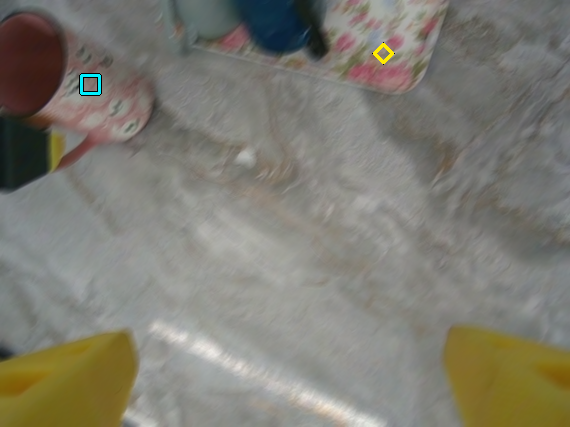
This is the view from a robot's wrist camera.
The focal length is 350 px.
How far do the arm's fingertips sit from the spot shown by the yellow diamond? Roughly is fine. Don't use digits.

Thirty-four centimetres.

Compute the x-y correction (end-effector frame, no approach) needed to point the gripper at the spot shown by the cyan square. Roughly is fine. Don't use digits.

Left seventeen centimetres, then up five centimetres.

